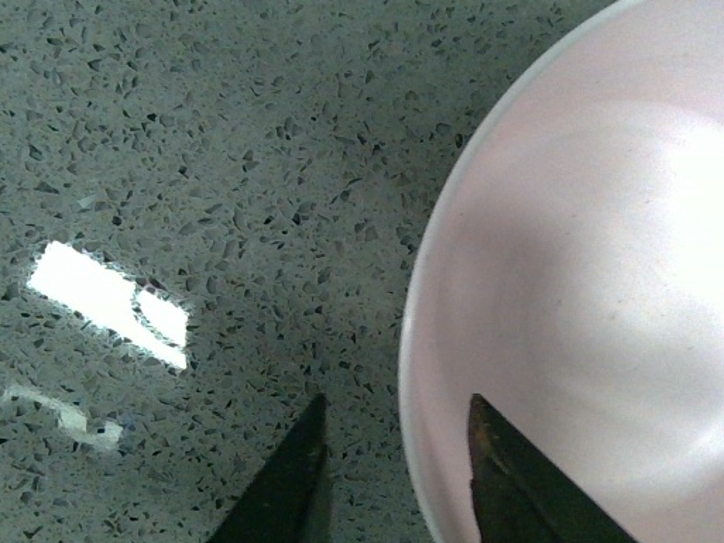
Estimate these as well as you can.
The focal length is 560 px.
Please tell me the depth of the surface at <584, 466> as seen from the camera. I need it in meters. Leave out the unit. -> 0.134
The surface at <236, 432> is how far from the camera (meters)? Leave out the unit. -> 0.122
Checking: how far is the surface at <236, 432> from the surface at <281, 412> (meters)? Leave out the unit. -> 0.011
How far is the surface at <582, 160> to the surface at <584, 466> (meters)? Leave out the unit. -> 0.071
